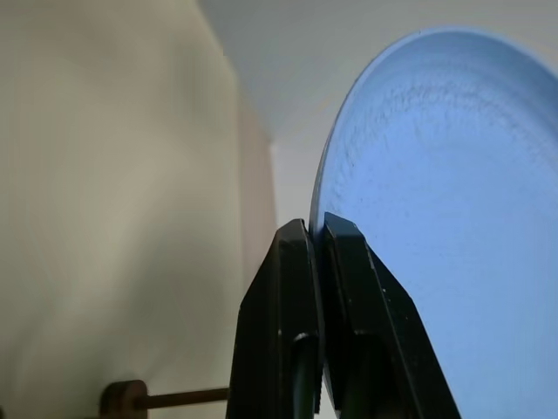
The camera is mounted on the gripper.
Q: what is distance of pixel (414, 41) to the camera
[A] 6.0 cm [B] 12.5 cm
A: [B] 12.5 cm
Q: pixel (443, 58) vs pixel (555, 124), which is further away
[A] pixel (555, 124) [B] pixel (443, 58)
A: [A] pixel (555, 124)
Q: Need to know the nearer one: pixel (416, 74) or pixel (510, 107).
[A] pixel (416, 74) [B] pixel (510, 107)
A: [A] pixel (416, 74)
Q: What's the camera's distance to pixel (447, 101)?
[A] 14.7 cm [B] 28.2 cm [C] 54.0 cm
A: [A] 14.7 cm
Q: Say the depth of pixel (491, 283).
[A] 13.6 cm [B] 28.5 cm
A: [A] 13.6 cm
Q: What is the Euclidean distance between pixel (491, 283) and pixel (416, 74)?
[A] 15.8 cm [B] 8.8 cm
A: [B] 8.8 cm
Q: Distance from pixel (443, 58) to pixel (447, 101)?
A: 1.9 cm.
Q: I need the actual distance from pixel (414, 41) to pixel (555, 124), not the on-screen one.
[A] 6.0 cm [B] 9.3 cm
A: [B] 9.3 cm
